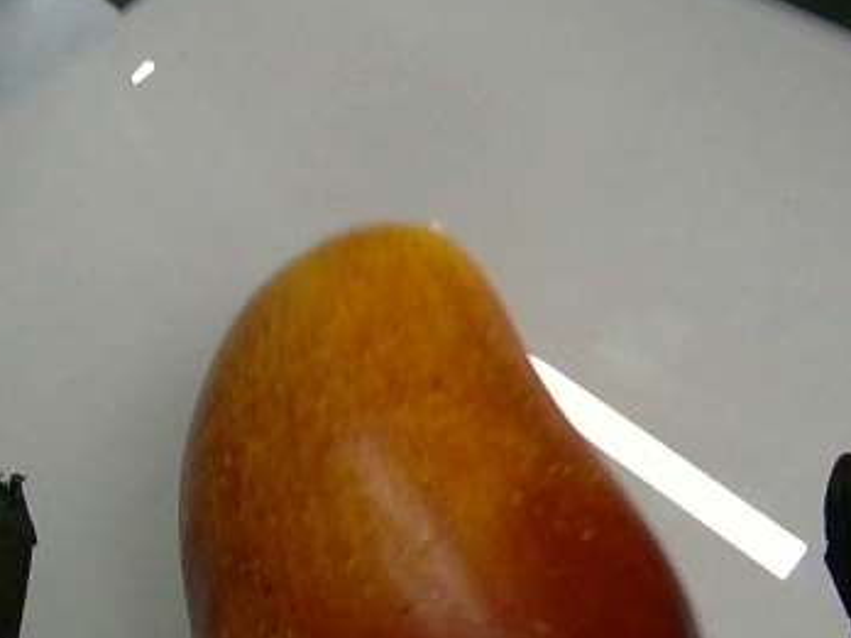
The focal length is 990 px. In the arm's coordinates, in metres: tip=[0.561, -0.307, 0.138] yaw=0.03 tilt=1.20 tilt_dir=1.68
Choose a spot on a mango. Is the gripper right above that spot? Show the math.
Mango: at (434, 565)
Where the gripper would land: (438, 537)
Error right in the picture: about -0.001 m
Error up in the picture: about -0.003 m
Picture right, in the arm's axes = (cos(yaw), sin(yaw)) = (cos(0.03), sin(0.03)) = (1.000, 0.030)
Picture up, in the arm's axes = (-sin(yaw), cos(yaw)) = (-0.030, 1.000)
Move = error right * picture right + error up * picture up = -0.001 * (1.000, 0.030) + (-0.003) * (-0.030, 1.000) = (-0.001, -0.003) m
Target = tip + move = (0.561, -0.307) + (-0.001, -0.003) = (0.560, -0.310) m
Length of the move = sqrt((-0.001)^2 + (-0.003)^2) = 0.003 m
Lined up (within 0.02 m)? 0.003 < 0.02, so yes
